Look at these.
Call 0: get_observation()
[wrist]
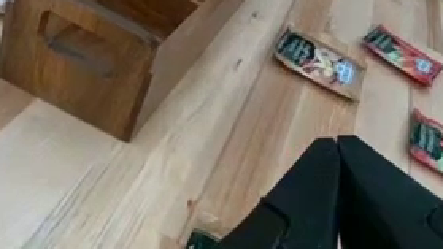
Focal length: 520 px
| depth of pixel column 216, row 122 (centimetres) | 31.8 |
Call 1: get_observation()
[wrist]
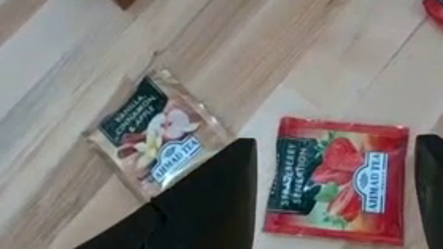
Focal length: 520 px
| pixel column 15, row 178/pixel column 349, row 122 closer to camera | pixel column 349, row 122 |
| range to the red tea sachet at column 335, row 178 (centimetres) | 28.6 |
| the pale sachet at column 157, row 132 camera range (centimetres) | 31.7 |
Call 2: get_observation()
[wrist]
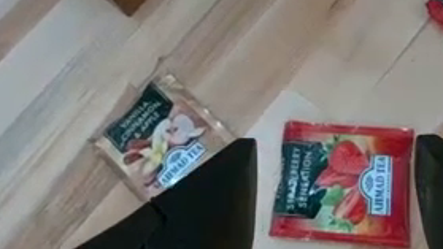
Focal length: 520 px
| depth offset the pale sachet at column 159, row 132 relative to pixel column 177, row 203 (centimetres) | 24.4 |
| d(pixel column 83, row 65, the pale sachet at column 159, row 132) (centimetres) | 7.9 |
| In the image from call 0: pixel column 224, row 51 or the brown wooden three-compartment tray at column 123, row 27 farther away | pixel column 224, row 51 |
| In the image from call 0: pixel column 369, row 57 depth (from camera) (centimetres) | 44.7 |
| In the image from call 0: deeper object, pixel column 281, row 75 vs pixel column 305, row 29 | pixel column 305, row 29 |
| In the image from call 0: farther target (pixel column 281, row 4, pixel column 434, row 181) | pixel column 281, row 4 |
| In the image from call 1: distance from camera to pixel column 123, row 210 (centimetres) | 31.6 |
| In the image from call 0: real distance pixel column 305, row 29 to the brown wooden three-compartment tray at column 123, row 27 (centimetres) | 23.6 |
